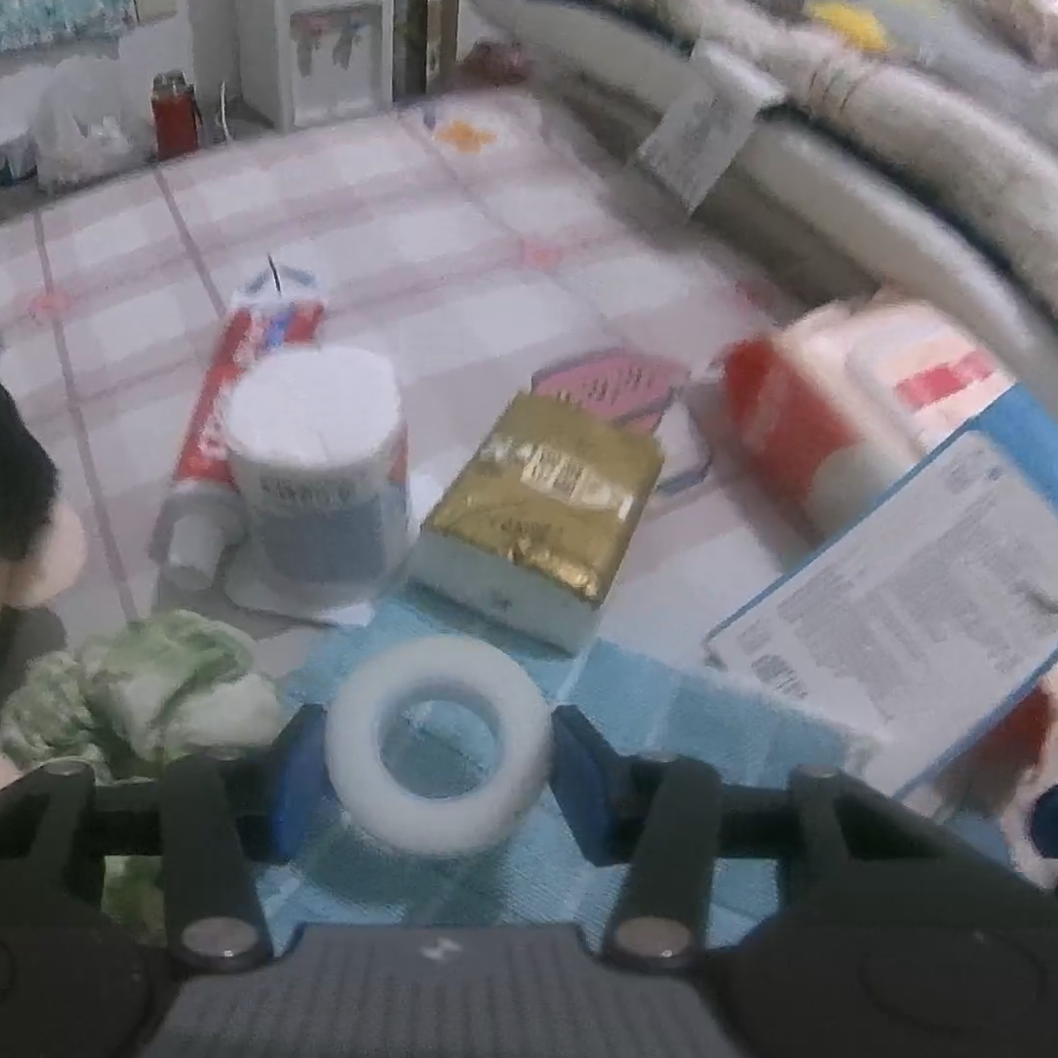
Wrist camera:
Turned upside down by a half turn, would the image show the blue-and-white box @ (944, 569) in its right half? no
If a robot mixed up left and right and fetched what it thought was the left one of the gold packet @ (540, 510) and the paper roll @ (320, 480) in this image, which would it bring, the paper roll @ (320, 480) or the gold packet @ (540, 510)? the gold packet
Would turning the camera left reduce the error in centring the blue-and-white box @ (944, 569)? no
Suppose two grippers wait at opposite side edges of the image. Which one, right or left, has the shorter reach to the blue cloth @ (694, 709)? right
Which direction, right or left from the camera's perspective, does the paper roll @ (320, 480) travel if someone pushes it directly away from the gold packet @ (540, 510)? left
A hand reaching in from which edge of the photo is more likely to knock the blue cloth @ (694, 709), left or right? right
